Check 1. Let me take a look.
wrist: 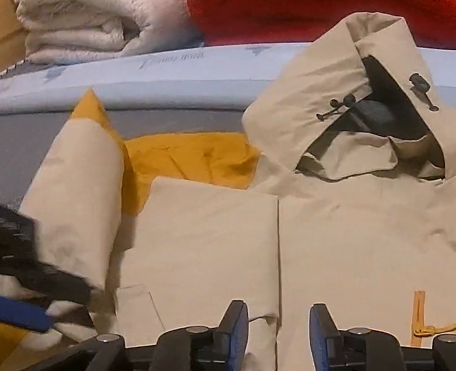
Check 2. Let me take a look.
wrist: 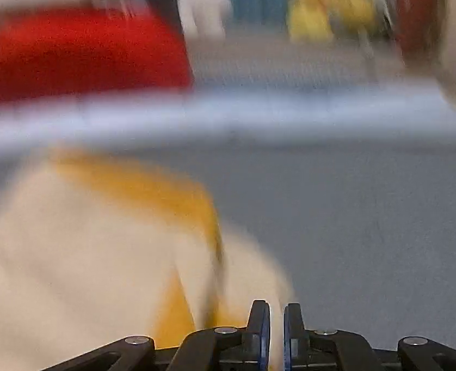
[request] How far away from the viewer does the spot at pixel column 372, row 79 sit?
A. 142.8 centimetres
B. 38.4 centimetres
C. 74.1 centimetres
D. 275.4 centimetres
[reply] A.
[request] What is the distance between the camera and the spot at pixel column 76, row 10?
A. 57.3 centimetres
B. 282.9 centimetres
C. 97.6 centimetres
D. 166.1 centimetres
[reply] C.
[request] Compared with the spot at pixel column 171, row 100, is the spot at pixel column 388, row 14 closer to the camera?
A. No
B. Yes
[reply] A.
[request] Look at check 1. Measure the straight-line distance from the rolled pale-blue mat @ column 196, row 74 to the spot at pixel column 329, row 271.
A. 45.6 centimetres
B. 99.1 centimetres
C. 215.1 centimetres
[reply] A.
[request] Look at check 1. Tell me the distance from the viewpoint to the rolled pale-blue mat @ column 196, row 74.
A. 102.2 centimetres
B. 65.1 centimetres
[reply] B.
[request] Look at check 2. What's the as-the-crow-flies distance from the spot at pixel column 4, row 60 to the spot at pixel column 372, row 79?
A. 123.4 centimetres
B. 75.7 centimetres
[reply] A.
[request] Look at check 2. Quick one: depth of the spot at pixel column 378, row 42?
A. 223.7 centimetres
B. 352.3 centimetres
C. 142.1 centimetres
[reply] C.
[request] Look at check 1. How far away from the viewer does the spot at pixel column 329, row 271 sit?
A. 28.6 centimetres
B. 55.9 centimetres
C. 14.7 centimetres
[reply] A.
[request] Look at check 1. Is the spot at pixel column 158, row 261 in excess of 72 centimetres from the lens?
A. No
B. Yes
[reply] A.
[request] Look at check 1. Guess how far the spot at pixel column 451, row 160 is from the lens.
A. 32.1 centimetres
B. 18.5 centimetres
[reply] A.
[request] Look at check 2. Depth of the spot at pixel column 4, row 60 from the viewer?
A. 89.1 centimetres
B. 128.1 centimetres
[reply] A.
